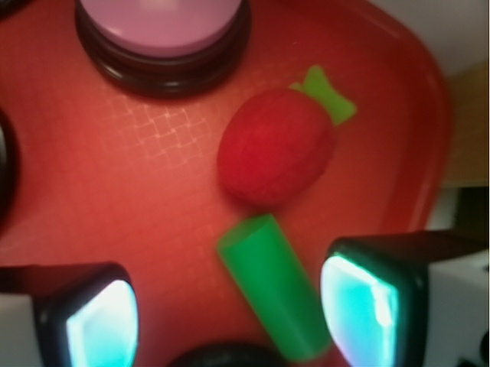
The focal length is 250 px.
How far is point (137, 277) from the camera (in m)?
0.119
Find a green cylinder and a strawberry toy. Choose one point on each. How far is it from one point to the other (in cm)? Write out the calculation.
Green cylinder: at (275, 284), depth ≈ 10.3 cm
Strawberry toy: at (276, 157), depth ≈ 9.3 cm
Offset across the image ≈ 5.1 cm
Depth offset = 10.3 - 9.3 = 1.0 cm
Distance = √(offset across the image² + depth offset²) = √(5.1² + 1.0²) = 5.2 cm
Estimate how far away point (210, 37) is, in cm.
10.2
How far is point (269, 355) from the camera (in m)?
0.124
